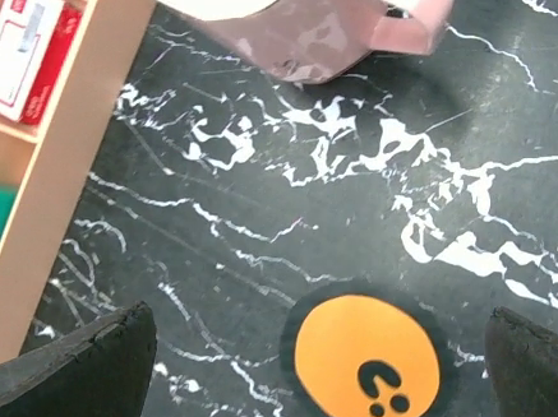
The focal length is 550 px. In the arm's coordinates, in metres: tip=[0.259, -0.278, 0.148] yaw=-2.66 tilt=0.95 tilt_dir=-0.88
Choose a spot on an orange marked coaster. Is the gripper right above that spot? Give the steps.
Orange marked coaster: pixel (361, 341)
Going straight down, the gripper lands at: (397, 296)
Offset right in the image: about -0.017 m
Offset up in the image: about -0.022 m
Image right, in the arm's axes = (cos(yaw), sin(yaw)) = (cos(-2.66), sin(-2.66)) = (-0.886, -0.463)
Image up, in the arm's axes = (-sin(yaw), cos(yaw)) = (0.463, -0.886)
Move = offset right * image right + offset up * image up = -0.017 * (-0.886, -0.463) + (-0.022) * (0.463, -0.886) = (0.005, 0.027) m
Goal = tip + move = (0.259, -0.278) + (0.005, 0.027) = (0.264, -0.251) m
Length of the move = sqrt(0.005^2 + 0.027^2) = 0.027 m
Lined up (within 0.02 m)? 0.027 >= 0.02, so no
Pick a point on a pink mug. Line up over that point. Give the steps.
Pink mug: pixel (316, 24)
Going straight down, the gripper lands at: (397, 296)
Offset right in the image: about -0.015 m
Offset up in the image: about 0.101 m
Image right, in the arm's axes = (cos(yaw), sin(yaw)) = (cos(-2.66), sin(-2.66)) = (-0.886, -0.463)
Image up, in the arm's axes = (-sin(yaw), cos(yaw)) = (0.463, -0.886)
Move = offset right * image right + offset up * image up = -0.015 * (-0.886, -0.463) + 0.101 * (0.463, -0.886) = (0.060, -0.083) m
Goal = tip + move = (0.259, -0.278) + (0.060, -0.083) = (0.319, -0.361) m
Length of the move = sqrt(0.060^2 + (-0.083)^2) = 0.102 m
Already lined up (within 0.02 m)? 0.102 >= 0.02, so no
